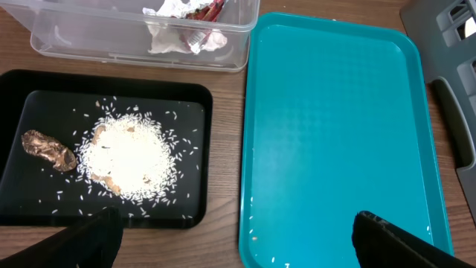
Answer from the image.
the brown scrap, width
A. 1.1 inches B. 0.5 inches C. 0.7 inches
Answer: A. 1.1 inches
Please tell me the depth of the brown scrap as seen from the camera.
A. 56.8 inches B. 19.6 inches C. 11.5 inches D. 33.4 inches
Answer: C. 11.5 inches
